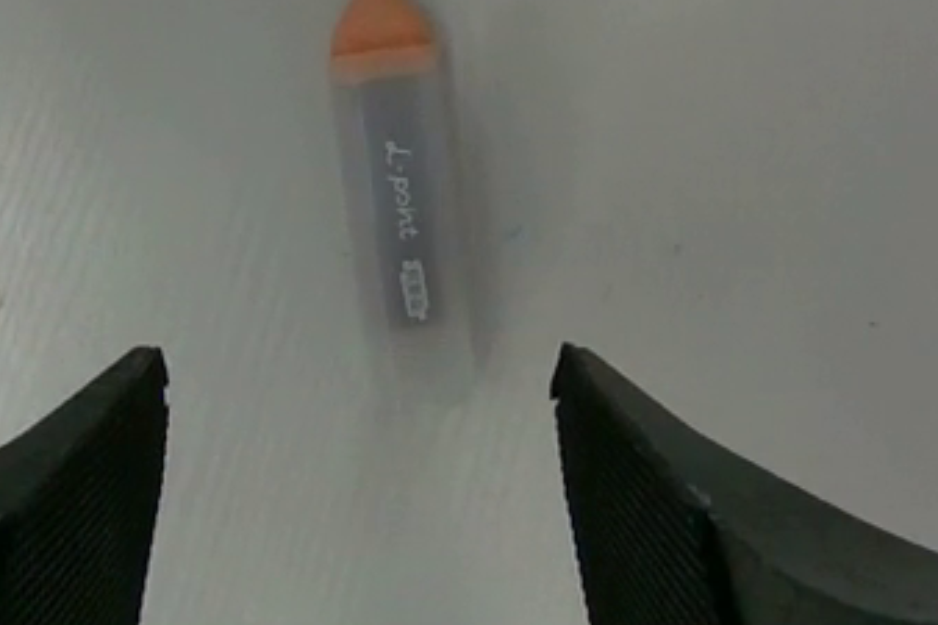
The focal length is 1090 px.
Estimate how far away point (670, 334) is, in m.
0.252
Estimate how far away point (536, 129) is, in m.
0.247
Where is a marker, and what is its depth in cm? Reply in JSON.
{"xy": [389, 84], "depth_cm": 24.0}
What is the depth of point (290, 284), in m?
0.247
